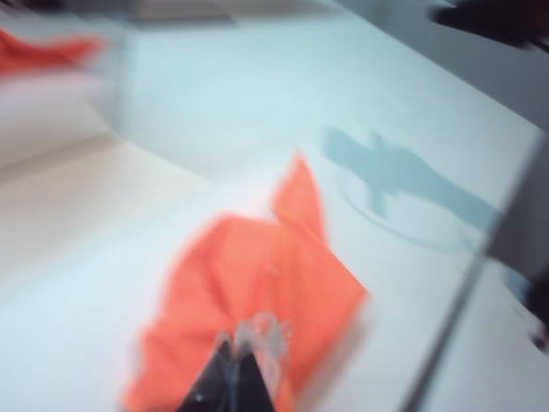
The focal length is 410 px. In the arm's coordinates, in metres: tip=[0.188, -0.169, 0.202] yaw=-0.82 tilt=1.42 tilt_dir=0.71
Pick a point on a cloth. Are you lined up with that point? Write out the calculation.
Cloth: pixel (258, 293)
Where the gripper would land if lowered straight down: below the image
Gap right in the image: about 0.038 m
Gap up in the image: about 0.126 m
Image right, in the arm's axes = (cos(yaw), sin(yaw)) = (cos(-0.82), sin(-0.82)) = (0.682, -0.731)
Image up, in the arm's axes = (-sin(yaw), cos(yaw)) = (0.731, 0.682)
Move = gap right * image right + gap up * image up = 0.038 * (0.682, -0.731) + 0.126 * (0.731, 0.682) = (0.118, 0.058) m
Target = tip + move = (0.188, -0.169) + (0.118, 0.058) = (0.306, -0.111) m
Distance to move = sqrt(0.118^2 + 0.058^2) = 0.131 m
Lined up (within 0.02 m)? 0.131 >= 0.02, so no
